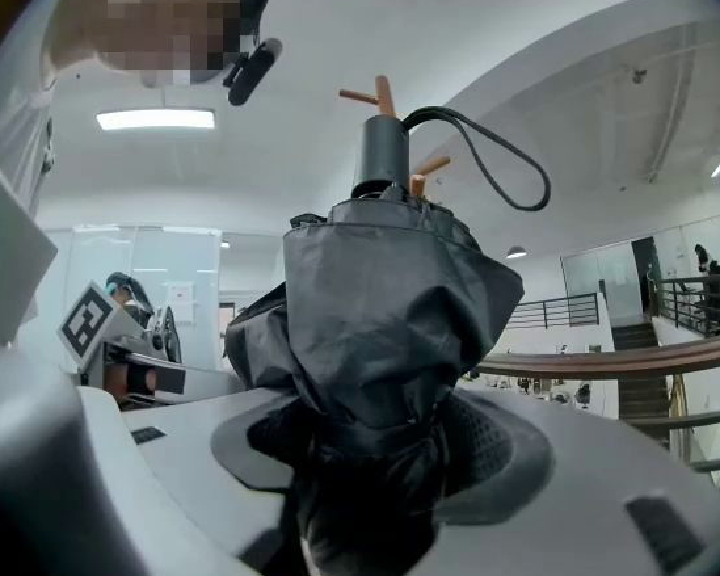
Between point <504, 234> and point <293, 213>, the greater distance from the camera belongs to point <504, 234>.
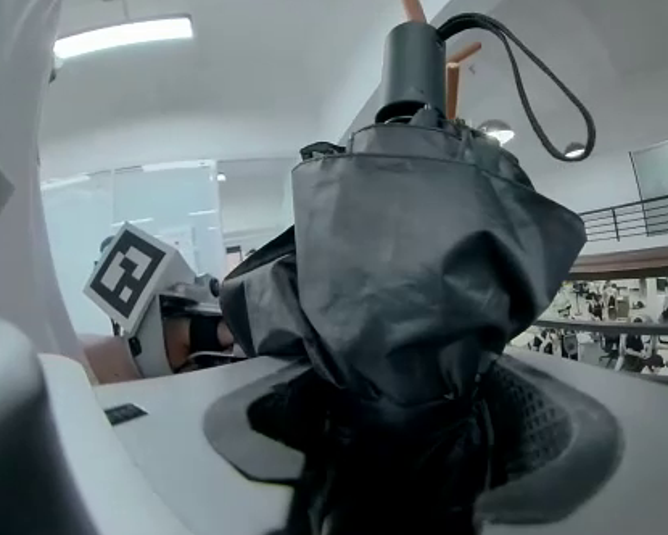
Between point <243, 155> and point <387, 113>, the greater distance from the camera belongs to point <243, 155>.
